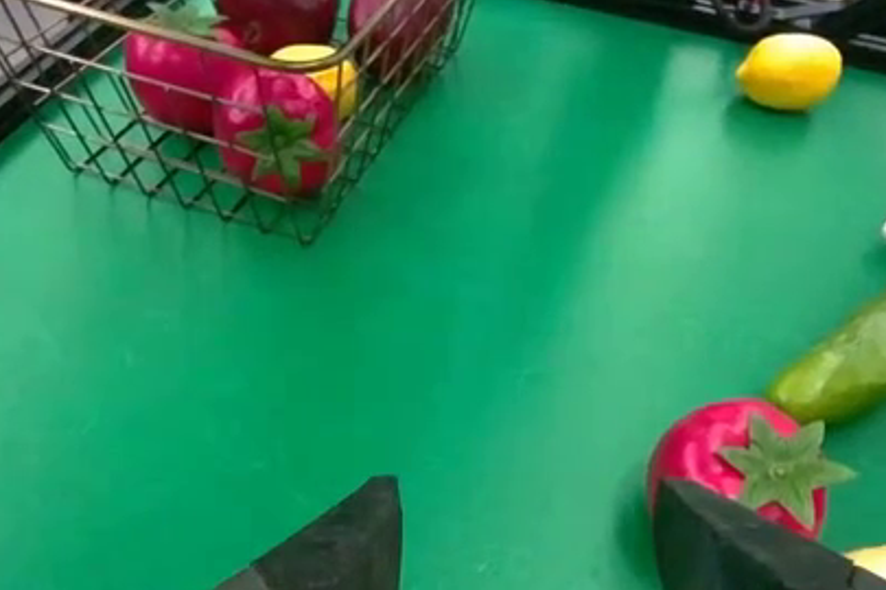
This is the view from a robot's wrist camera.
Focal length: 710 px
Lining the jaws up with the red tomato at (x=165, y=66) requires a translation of 7.1in to the left and 3.4in up.
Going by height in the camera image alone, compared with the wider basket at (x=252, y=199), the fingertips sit lower.
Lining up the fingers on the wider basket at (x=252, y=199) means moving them 5.4in to the left and 0.6in up.
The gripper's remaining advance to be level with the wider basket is 13.0in.
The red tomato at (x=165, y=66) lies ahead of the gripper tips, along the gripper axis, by 13.1in.
